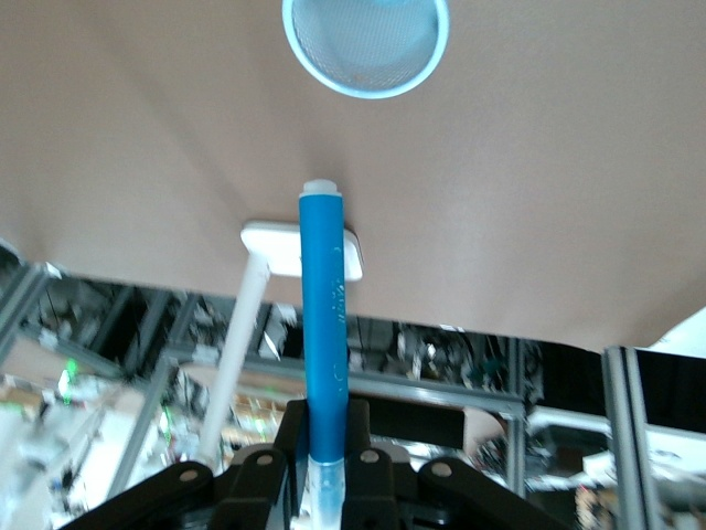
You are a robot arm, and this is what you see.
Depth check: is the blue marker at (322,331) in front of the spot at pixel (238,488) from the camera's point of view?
No

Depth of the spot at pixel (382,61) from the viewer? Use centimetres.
About 27.0cm

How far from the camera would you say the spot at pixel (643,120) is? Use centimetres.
About 34.9cm

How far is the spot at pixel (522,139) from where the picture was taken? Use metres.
About 0.388m

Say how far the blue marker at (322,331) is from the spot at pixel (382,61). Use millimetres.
About 201mm

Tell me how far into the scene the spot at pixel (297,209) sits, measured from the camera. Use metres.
About 0.548m

